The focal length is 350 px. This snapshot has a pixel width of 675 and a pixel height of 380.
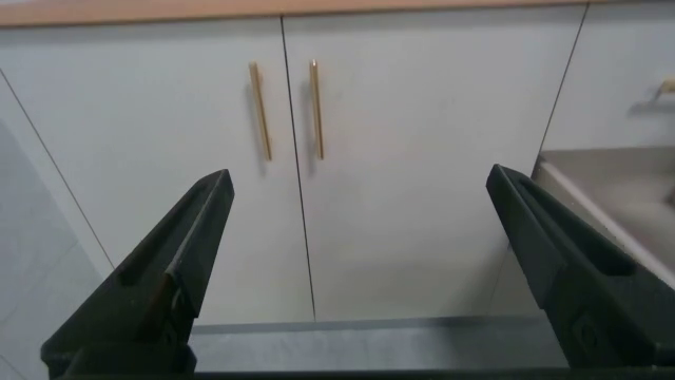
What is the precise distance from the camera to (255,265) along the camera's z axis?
68.8cm

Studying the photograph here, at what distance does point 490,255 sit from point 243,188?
50.0cm

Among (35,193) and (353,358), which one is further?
(353,358)

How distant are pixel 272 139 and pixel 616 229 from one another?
48.9cm

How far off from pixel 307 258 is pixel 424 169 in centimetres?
28.5

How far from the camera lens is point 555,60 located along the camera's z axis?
1.559 feet

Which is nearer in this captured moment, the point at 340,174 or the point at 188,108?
the point at 188,108

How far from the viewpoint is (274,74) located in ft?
1.556

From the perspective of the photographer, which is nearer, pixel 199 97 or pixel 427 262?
pixel 199 97

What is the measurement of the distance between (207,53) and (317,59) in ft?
0.483

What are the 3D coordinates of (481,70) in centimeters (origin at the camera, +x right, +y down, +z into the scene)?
(20.3, -17.6, 48.0)

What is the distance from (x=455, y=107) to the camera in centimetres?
50.9

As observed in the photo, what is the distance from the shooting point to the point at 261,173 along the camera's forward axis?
56.6cm

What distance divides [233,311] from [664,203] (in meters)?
0.944

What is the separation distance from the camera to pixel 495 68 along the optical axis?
1.570ft

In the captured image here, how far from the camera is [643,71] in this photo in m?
0.489

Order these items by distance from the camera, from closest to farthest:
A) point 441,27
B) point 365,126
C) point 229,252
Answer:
point 441,27 → point 365,126 → point 229,252

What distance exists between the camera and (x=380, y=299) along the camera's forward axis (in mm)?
760

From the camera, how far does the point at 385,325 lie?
879 mm

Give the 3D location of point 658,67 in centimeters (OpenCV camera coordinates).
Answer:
(45.8, -18.4, 48.6)

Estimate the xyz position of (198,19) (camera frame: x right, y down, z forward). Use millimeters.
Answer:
(-174, -223, 431)

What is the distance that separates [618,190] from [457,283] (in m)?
0.368

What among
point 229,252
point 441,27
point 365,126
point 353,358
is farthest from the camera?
point 353,358
